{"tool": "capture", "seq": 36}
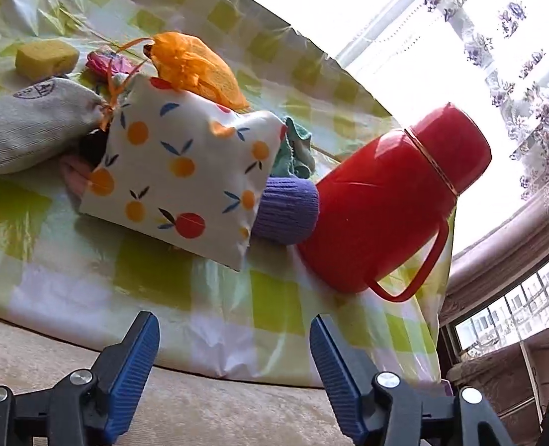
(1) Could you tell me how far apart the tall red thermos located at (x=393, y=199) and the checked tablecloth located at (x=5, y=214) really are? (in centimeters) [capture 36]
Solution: 30.9
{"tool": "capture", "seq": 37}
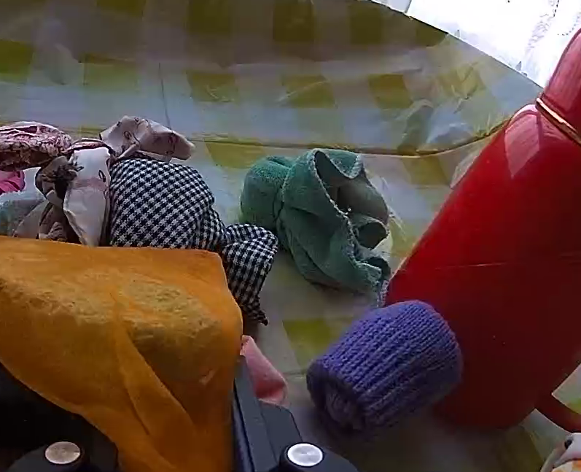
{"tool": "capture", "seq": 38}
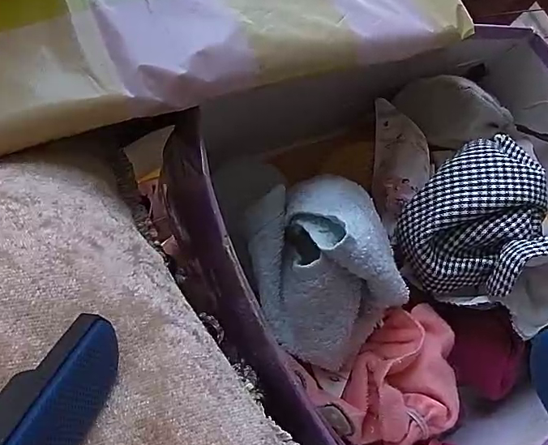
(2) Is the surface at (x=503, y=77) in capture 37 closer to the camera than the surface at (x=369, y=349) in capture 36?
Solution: no
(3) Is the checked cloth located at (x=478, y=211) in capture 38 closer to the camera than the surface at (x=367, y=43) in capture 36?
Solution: yes
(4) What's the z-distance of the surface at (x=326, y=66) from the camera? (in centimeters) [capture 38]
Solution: 21.6
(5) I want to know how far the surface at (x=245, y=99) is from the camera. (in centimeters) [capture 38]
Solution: 25.4
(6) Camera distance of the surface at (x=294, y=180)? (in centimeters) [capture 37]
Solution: 28.0
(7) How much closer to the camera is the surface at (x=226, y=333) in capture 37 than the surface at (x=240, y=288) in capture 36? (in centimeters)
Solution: 14.0
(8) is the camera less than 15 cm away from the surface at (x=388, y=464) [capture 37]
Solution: no
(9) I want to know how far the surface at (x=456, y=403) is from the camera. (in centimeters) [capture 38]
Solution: 23.7
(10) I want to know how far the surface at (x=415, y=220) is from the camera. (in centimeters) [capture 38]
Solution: 27.1
